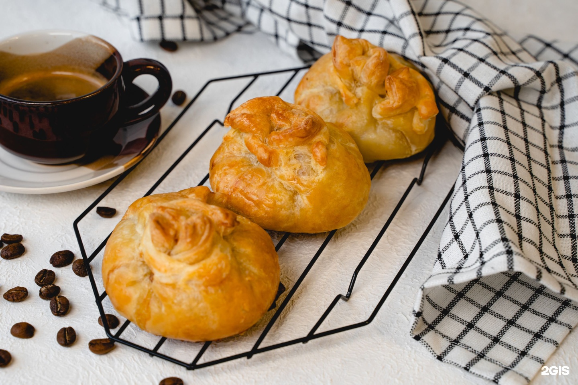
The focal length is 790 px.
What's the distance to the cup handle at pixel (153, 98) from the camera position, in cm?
about 47.4 centimeters
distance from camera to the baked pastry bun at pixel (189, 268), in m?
about 0.374 meters
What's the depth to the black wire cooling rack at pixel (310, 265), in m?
about 0.427 meters
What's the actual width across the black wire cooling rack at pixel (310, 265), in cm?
about 19.7 centimeters
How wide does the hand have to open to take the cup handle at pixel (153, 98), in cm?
about 2.8 centimeters
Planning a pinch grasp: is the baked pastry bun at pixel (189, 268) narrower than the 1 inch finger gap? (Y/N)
N
